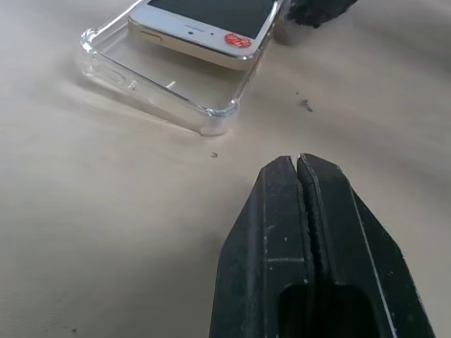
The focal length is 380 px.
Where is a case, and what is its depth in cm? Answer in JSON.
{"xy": [204, 84], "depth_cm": 13.4}
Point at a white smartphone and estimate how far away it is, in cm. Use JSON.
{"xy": [215, 11], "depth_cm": 15.5}
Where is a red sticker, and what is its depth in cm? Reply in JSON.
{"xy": [232, 38], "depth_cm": 14.2}
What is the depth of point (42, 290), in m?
0.089
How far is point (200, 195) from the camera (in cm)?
12.3
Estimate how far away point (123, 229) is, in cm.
10.6
